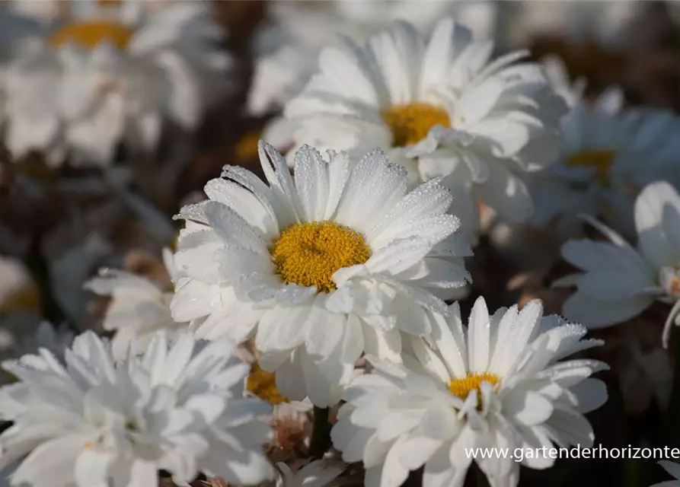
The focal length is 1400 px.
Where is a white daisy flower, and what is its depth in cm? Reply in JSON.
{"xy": [317, 263], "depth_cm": 34.2}
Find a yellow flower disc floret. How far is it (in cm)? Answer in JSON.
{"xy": [317, 253], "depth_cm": 34.5}
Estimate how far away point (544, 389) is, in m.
0.319
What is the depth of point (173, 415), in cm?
30.5
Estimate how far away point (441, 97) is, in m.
0.417
